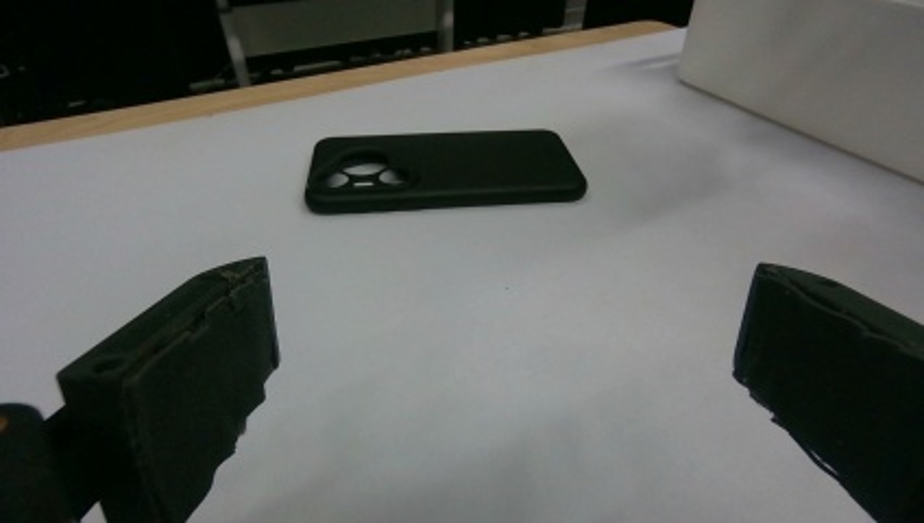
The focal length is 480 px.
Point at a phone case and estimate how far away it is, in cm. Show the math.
Position in the image: (495, 168)
Endpoints: (309, 177), (574, 162)
Apparent size = sqrt((574 - 309)^2 + (177 - 162)^2) = 265 px
Real size ≈ 16.1 cm
Depth = focal length * real size / apparent size = 480 * 16.1 / 265 = 29.2 cm
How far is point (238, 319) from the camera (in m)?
0.076
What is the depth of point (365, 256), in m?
0.240
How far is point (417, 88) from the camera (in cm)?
40.7
